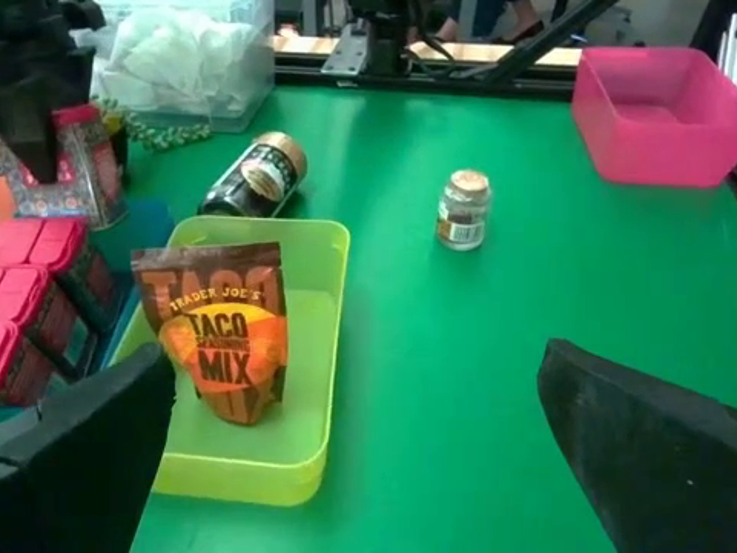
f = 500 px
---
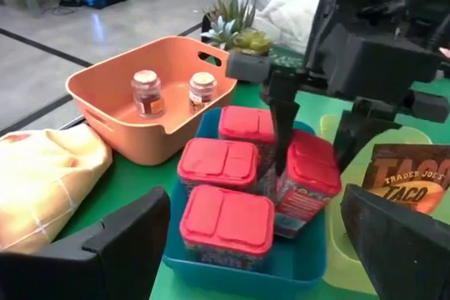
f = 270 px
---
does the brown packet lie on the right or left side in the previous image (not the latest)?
left
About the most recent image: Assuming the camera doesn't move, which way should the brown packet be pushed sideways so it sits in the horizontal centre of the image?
left
